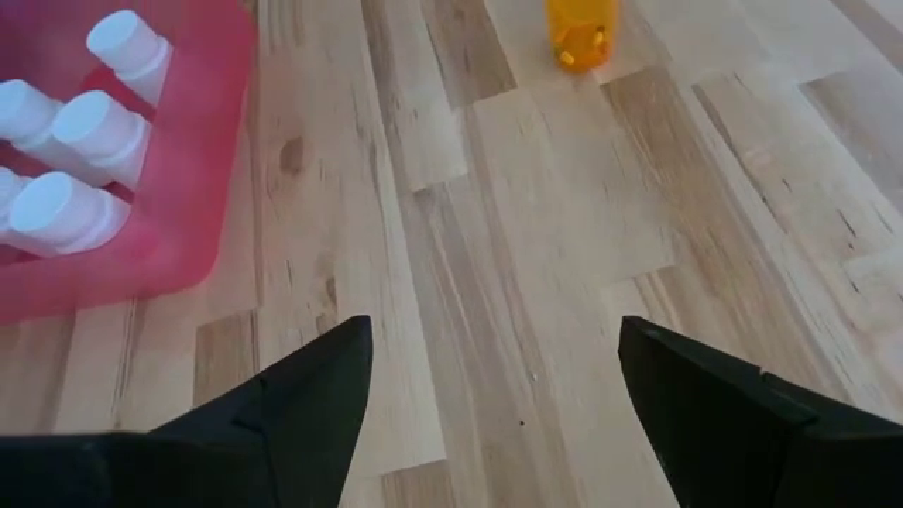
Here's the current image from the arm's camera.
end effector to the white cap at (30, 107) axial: 19.4 cm.
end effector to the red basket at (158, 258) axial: 13.2 cm.
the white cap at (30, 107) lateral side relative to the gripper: Left.
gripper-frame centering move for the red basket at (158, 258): 17.1 cm left and 3.2 cm down.
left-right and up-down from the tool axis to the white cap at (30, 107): 27.1 cm left and 4.3 cm up.
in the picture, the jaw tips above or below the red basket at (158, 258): Below.
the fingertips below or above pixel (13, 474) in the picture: Above.
